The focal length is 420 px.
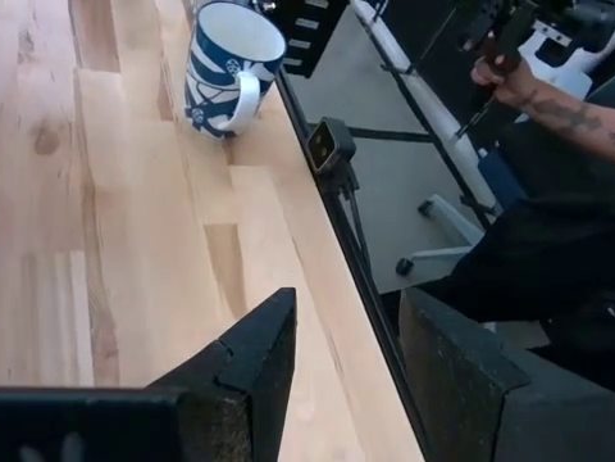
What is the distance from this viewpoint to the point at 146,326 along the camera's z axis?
0.987 feet

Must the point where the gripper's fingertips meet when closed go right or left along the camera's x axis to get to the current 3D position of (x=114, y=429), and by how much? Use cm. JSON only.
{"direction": "left", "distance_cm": 2.9}

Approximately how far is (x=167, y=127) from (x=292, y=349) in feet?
1.214

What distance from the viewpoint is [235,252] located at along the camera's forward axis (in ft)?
1.199

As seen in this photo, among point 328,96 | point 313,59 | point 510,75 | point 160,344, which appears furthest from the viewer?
point 328,96

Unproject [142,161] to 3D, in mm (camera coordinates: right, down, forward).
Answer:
(-149, -63, 380)

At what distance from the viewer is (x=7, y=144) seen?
1.104ft

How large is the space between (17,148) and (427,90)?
2.291m

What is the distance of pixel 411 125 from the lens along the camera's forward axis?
7.078ft

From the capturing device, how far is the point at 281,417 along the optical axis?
0.277 feet

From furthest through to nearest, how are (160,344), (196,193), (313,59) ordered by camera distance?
(313,59), (196,193), (160,344)

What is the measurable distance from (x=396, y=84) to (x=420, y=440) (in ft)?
7.481

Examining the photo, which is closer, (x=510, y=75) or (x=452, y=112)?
(x=510, y=75)

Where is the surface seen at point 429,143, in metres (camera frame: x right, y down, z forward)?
(0.635, -0.455, 2.138)

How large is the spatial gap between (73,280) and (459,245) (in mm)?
1673

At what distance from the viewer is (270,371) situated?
0.071 meters

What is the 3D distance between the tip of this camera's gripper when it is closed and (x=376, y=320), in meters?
0.286

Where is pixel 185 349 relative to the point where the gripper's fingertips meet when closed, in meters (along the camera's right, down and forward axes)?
(-0.101, 0.066, 0.193)

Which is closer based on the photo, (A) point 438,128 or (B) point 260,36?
(B) point 260,36

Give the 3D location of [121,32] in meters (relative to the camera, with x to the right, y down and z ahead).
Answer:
(-0.207, -0.220, 0.465)

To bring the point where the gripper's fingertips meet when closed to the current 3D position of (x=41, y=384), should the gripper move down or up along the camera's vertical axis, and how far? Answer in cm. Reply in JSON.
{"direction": "down", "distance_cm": 7.4}

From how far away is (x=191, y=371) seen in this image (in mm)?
64

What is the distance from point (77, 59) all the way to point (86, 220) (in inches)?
7.63

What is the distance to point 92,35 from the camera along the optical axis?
0.446 m

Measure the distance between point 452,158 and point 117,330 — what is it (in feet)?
6.856

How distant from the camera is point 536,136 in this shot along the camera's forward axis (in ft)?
4.208

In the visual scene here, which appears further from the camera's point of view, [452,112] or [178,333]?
[452,112]
